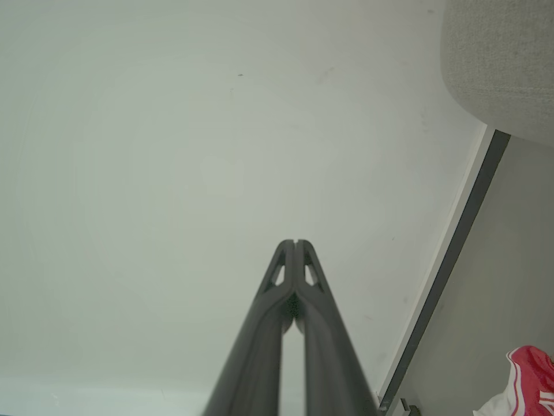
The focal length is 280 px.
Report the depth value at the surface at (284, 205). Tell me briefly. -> The depth is 26.5 inches.
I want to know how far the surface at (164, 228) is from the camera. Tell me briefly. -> It's about 27.9 inches away.
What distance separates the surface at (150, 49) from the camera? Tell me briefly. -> That's 21.7 inches.
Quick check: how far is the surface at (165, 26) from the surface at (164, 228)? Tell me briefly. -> Estimated: 16.6 inches.
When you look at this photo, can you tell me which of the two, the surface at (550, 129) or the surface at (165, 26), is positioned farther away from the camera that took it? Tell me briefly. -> The surface at (165, 26) is more distant.
